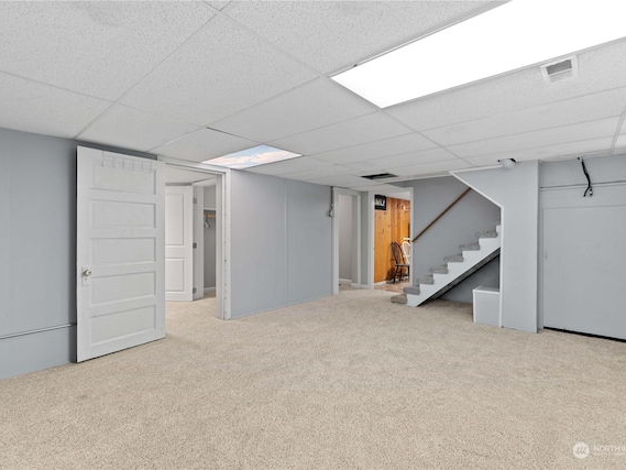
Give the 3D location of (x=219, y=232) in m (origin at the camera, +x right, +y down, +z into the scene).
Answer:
(-1.42, -0.03, 4.85)

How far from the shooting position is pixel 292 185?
5.83 meters

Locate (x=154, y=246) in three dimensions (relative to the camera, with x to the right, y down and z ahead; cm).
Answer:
(-190, 13, 381)

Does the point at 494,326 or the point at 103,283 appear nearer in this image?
the point at 103,283

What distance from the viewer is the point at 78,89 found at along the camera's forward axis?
2.08 metres

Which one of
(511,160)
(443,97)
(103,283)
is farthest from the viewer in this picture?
(511,160)

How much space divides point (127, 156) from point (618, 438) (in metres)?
4.74

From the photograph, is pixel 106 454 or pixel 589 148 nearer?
pixel 106 454

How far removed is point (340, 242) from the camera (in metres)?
8.92

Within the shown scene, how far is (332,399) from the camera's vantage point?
2.54 metres

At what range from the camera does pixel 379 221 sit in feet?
27.3

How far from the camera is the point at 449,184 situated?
640 cm

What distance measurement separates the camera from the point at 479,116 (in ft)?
8.88

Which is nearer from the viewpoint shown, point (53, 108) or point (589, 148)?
point (53, 108)

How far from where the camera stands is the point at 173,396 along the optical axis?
2532mm

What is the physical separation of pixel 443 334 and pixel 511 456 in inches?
93.9

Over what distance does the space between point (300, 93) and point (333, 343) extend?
9.15 ft

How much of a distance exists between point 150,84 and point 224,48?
2.26ft

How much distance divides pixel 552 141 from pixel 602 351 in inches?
93.6

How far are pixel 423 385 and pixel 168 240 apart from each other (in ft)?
17.0

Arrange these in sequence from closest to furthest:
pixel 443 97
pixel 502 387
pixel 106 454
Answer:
pixel 106 454 → pixel 443 97 → pixel 502 387

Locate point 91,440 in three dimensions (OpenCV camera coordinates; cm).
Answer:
(-139, 129, 199)

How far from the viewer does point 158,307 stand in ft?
12.7
